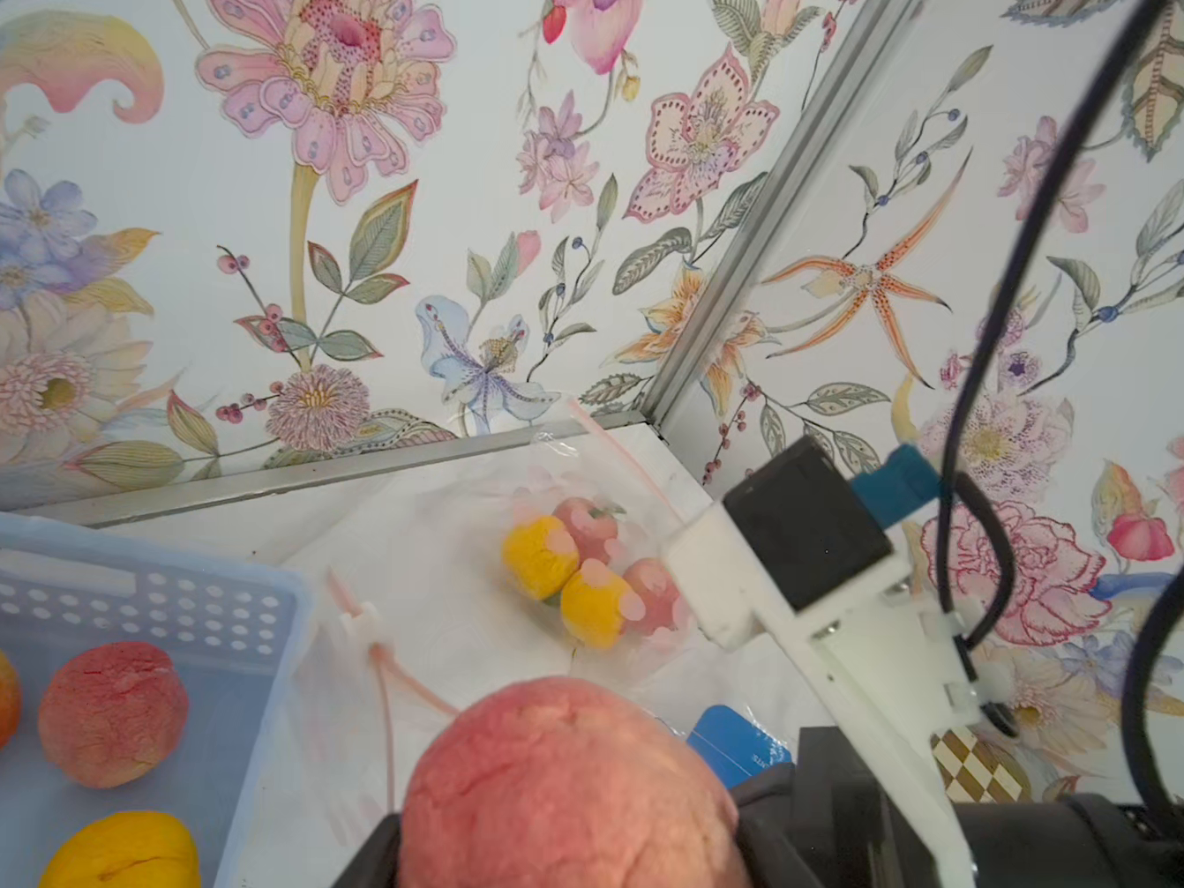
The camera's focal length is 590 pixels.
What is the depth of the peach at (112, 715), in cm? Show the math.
Real size ≈ 6.6 cm
Edge pixels: (82, 654), (141, 775)
Size in pixels = √((141 - 82)² + (775 - 654)²) = 135 px
Depth = focal length · real size / size in pixels = 590 · 6.6 / 135 = 28.8 cm
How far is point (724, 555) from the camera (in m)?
0.128
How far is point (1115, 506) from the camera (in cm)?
52.1
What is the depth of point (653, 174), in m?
0.573
